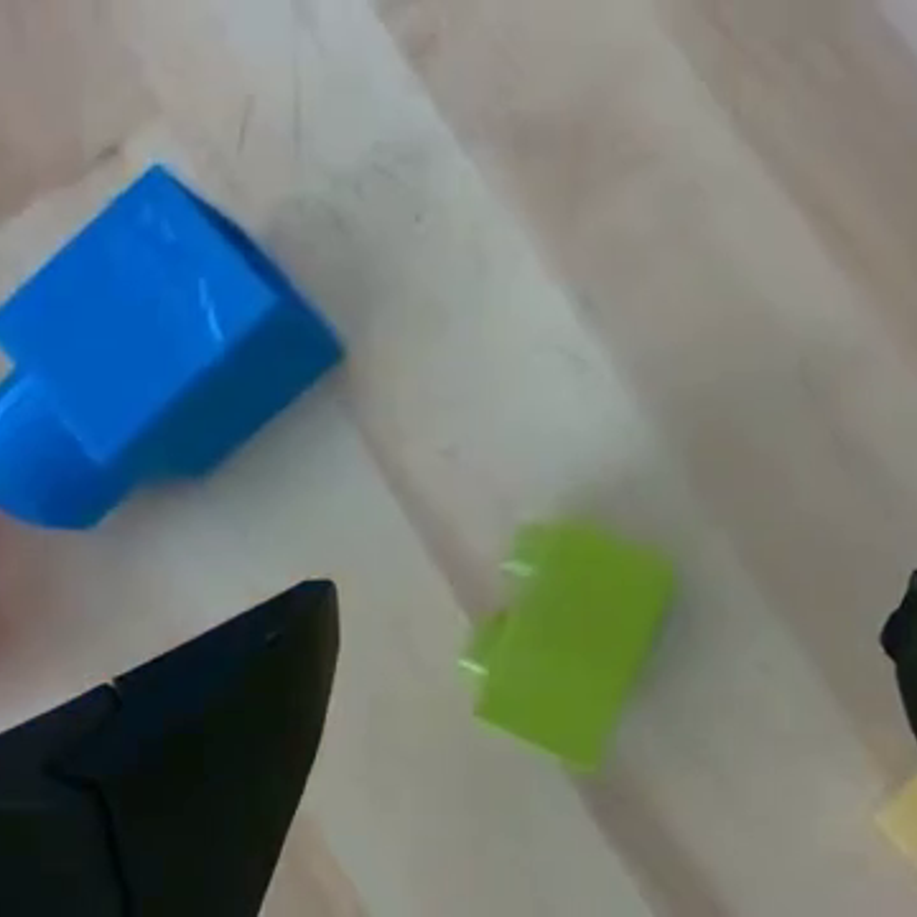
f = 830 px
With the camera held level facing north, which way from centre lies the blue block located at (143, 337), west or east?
west
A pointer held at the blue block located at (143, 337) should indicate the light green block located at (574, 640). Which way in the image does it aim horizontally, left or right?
right
